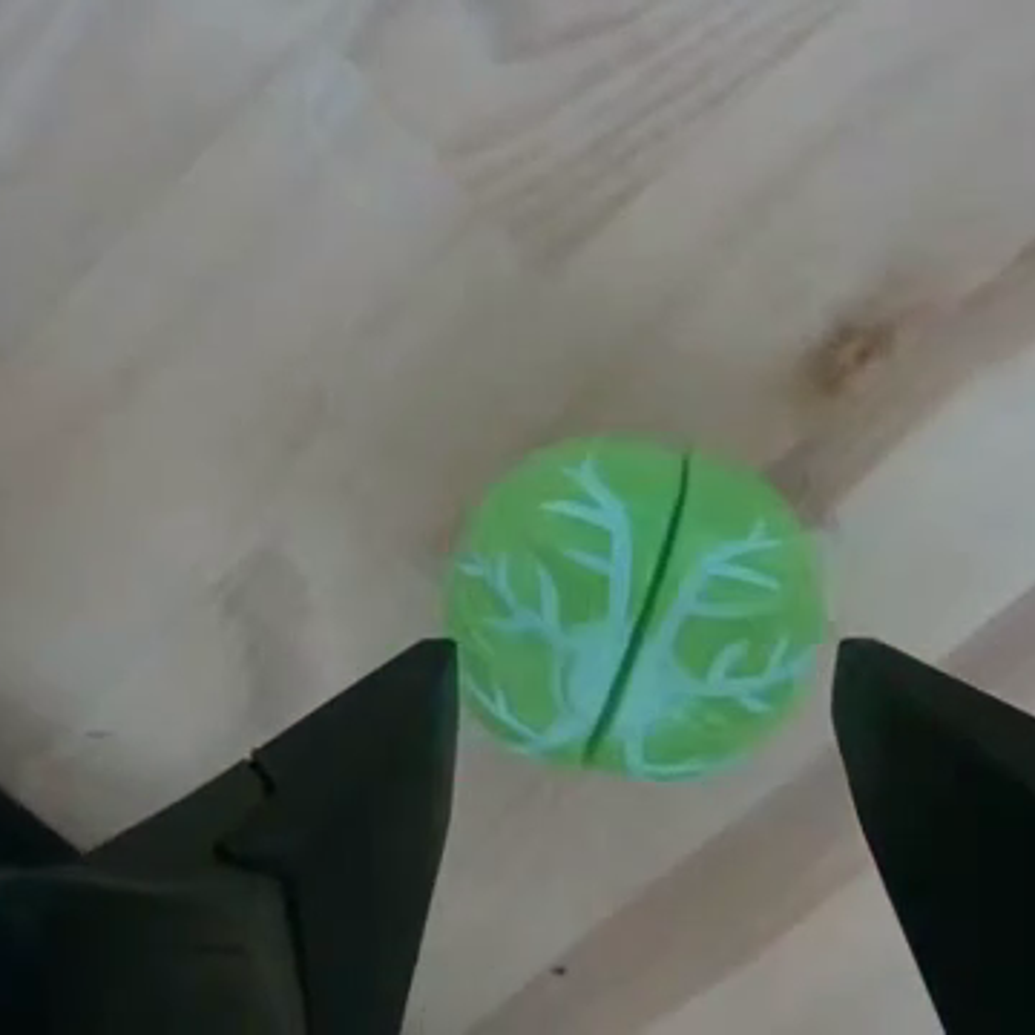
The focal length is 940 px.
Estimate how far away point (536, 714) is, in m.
0.128
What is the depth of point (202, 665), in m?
0.159
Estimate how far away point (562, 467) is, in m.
0.127
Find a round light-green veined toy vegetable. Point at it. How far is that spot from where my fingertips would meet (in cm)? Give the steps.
Where the fingertips would meet: at (656, 689), depth ≈ 11.0 cm
Round light-green veined toy vegetable: at (636, 613), depth ≈ 12.3 cm
Ahead = object depth - fingertip depth = 12.3 - 11.0 = 1.3 cm
Right of the fingertips ≈ -0.1 cm
Down from the fingertips ≈ -0.8 cm
Total distance = sqrt(ahead^2 + right^2 + down^2) = sqrt(1.3^2 + (-0.1)^2 + (-0.8)^2) = 1.5 cm
